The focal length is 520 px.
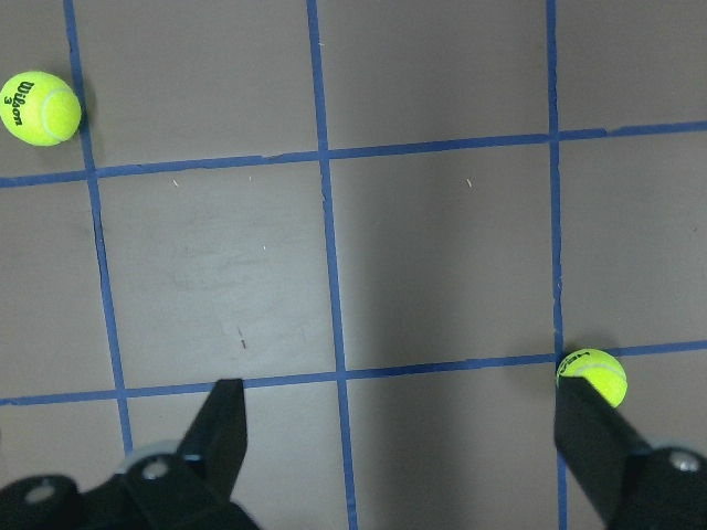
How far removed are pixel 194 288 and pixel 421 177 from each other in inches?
10.41

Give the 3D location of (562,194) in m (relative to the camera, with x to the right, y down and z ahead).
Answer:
(0.211, -0.072, 0.542)

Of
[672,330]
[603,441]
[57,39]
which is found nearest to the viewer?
[603,441]

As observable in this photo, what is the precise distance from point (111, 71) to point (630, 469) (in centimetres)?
56.2

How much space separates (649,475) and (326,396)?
0.486 meters

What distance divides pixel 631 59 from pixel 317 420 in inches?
19.78

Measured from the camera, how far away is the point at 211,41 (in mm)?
514

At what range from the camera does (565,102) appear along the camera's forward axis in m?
0.531

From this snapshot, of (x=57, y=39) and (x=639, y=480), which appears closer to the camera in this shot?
(x=639, y=480)

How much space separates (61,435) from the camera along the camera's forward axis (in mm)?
560

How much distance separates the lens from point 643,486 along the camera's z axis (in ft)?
0.305

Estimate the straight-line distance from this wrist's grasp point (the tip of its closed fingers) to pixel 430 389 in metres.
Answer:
0.422

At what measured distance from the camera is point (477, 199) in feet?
1.773

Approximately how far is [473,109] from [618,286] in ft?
0.805

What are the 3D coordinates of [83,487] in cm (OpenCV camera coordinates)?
(-30.6, 24.6, 56.3)

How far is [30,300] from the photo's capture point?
541mm

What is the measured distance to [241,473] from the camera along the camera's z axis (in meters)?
0.571

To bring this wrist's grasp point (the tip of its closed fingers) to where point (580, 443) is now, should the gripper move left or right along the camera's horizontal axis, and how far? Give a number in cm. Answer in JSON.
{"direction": "right", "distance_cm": 4.2}

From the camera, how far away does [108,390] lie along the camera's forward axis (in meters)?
0.555

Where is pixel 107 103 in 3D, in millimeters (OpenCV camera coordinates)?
(-256, -161, 519)

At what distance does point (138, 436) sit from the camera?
562 mm

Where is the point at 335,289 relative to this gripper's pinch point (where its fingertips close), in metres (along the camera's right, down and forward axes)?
(-0.040, -0.010, 0.389)

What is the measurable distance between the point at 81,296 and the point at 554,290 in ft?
1.645

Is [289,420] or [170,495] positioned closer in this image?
[170,495]

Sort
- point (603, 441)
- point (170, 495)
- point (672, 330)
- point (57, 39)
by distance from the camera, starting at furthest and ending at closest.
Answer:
point (672, 330)
point (57, 39)
point (603, 441)
point (170, 495)

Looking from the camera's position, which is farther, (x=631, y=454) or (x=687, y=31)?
(x=687, y=31)

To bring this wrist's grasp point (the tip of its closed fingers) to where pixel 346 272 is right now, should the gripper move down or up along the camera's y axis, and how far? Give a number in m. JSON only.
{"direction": "up", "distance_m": 0.029}
